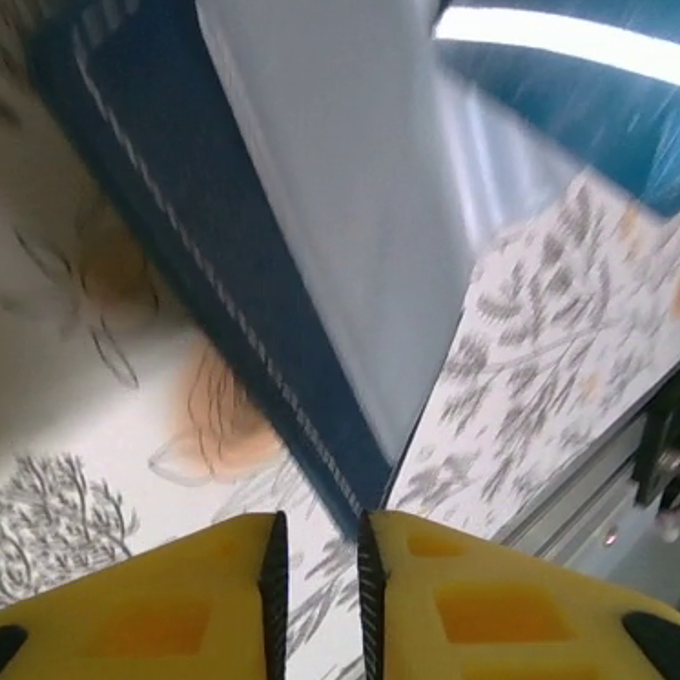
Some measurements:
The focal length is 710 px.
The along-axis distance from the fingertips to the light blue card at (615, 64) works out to 71 mm.
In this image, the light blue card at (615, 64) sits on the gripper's right.
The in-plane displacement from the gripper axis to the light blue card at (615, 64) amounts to 57 mm right and 50 mm up.
